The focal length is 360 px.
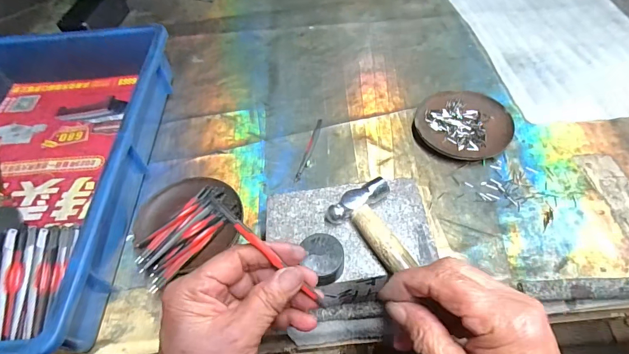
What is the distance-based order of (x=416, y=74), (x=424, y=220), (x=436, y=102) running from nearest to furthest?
(x=424, y=220) < (x=436, y=102) < (x=416, y=74)

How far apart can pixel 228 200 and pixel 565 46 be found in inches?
21.24

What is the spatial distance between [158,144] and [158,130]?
0.083ft

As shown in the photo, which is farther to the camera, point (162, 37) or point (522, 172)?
point (162, 37)

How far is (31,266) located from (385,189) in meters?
0.326

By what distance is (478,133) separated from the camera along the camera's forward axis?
17.48 inches

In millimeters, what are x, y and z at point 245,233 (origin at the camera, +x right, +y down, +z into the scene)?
(-43, 35, 224)

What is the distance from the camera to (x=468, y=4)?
61.9 centimetres

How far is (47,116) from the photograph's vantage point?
51.4cm

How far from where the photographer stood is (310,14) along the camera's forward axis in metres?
0.639

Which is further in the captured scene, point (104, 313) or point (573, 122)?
point (573, 122)

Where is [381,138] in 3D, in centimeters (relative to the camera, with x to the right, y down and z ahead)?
(8.5, -4.8, 45.4)

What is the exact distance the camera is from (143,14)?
693 mm

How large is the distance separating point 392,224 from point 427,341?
0.453 ft

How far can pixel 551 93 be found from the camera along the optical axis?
48.6 centimetres

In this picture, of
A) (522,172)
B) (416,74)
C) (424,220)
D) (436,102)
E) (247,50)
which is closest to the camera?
(424,220)

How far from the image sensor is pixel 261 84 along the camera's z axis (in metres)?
0.535

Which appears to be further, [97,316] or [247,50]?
[247,50]

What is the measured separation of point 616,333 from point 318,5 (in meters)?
0.966

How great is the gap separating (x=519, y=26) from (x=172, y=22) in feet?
1.935

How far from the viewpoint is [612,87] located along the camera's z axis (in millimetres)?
480

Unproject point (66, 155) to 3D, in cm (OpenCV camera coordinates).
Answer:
(-32.3, -2.7, 47.1)

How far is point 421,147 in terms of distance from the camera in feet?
1.445
